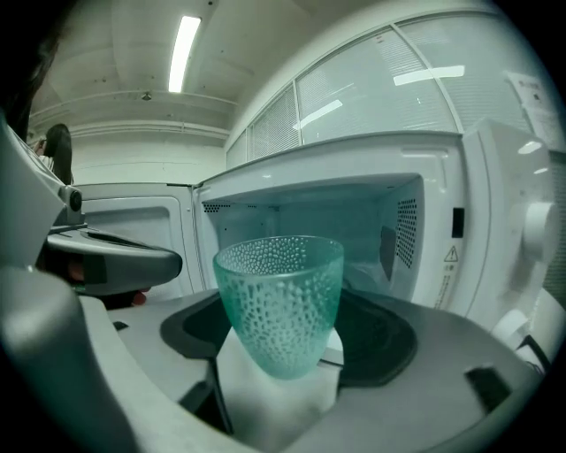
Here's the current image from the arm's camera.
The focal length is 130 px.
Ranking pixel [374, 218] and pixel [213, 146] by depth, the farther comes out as pixel [213, 146].
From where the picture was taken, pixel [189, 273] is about 0.19m away.
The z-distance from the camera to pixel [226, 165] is 2.67m.
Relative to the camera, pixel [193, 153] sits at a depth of 2.37m.
